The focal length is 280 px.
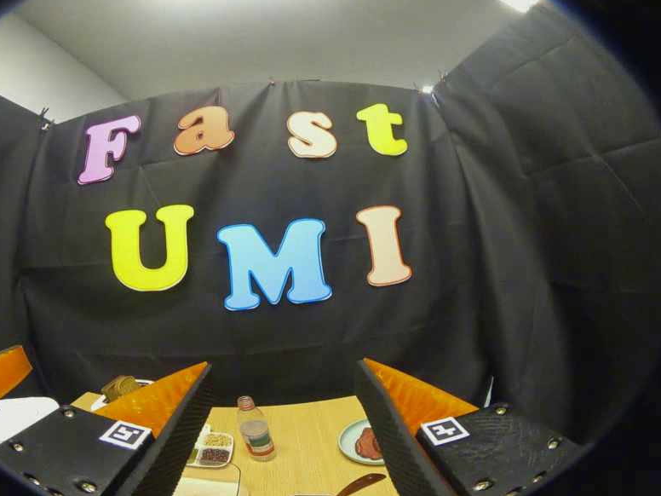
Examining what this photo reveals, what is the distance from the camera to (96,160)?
69.8cm

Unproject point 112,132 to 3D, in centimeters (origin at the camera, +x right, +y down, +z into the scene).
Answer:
(-84.0, -54.0, 73.6)

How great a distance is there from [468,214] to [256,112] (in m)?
0.98

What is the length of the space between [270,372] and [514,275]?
3.064 ft

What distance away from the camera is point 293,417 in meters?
0.64

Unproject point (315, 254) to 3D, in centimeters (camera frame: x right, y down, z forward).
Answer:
(-4.9, 2.4, 92.1)

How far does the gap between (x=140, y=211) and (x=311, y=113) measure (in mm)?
809

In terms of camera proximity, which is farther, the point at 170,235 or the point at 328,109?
the point at 328,109

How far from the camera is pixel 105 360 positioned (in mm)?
656

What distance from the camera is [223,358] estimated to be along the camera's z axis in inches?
31.50

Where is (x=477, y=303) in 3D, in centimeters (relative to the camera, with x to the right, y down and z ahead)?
(59.2, 24.2, 95.6)

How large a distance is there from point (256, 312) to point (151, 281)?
0.38m

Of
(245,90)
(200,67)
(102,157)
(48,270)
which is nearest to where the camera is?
(48,270)

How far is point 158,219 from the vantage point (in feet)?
2.65

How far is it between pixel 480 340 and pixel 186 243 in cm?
117.3

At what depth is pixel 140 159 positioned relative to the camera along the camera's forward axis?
800mm

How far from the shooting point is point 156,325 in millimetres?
755

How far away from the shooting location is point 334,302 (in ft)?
2.98

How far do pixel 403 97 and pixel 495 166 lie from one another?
60.9cm

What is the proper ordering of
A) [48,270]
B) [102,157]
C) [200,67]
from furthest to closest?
[200,67] → [102,157] → [48,270]

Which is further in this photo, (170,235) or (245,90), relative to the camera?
(245,90)

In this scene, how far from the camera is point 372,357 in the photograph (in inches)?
35.42

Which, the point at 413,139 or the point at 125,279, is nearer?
the point at 125,279
